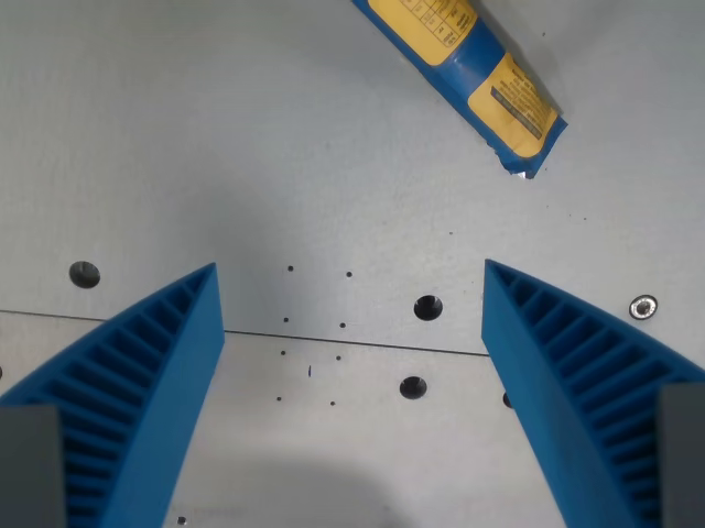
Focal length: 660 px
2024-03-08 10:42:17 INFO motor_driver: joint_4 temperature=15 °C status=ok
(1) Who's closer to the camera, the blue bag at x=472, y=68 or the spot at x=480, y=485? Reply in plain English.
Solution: The blue bag at x=472, y=68 is nearer the lens.
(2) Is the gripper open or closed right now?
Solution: The gripper is open.
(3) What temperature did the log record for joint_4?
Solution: 15 °C
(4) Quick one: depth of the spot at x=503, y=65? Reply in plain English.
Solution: Roughly 13.0 inches from the viewpoint.
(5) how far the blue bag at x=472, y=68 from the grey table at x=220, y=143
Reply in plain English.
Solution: It comes to 5.6 inches.
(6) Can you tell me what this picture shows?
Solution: Two blue ribbed gripper fingers reach over a grey surface dotted with holes, with a blue and yellow package lying near the top edge.
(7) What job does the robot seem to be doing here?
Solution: It isn't clear, but it may be about to pick up an item from the surface.
